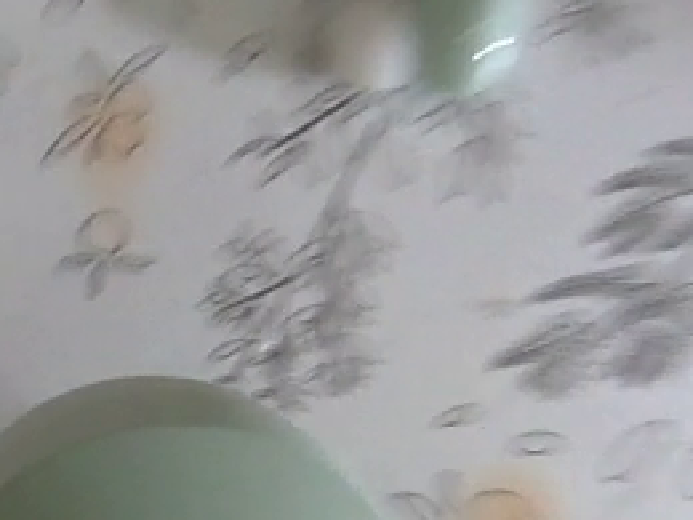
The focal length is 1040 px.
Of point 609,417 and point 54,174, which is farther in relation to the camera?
point 609,417

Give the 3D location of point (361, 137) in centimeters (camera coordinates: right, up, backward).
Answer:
(0.1, 1.6, -14.0)

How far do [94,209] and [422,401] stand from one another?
0.164ft

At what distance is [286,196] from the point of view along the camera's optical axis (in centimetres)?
13.6

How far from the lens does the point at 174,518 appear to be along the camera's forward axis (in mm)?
73

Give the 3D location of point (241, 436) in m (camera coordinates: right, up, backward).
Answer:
(-0.008, -0.013, -0.077)

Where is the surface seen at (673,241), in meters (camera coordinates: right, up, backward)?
(0.044, 0.002, -0.155)

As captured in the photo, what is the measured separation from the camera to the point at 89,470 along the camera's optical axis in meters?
0.071

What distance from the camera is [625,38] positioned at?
0.505 ft

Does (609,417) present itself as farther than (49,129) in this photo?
Yes

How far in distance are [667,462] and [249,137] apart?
2.89 inches

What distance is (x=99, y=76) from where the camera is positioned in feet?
0.424

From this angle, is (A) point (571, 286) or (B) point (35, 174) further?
(A) point (571, 286)

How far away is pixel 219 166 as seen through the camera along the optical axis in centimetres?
13.4

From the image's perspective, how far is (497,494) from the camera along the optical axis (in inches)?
5.66

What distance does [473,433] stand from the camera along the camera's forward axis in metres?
0.143

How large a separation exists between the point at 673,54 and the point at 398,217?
47 millimetres

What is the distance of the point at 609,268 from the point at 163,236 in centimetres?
6.2

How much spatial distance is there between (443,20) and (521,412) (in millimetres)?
53

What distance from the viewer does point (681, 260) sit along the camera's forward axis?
155 millimetres
